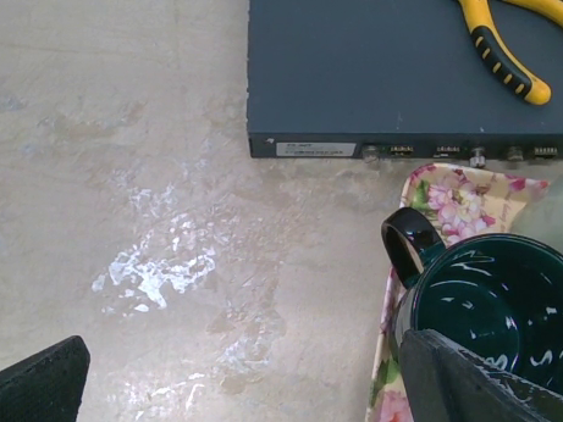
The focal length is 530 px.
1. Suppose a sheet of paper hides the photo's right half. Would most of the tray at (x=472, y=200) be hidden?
yes
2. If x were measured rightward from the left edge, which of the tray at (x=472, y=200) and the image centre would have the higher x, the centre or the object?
the object
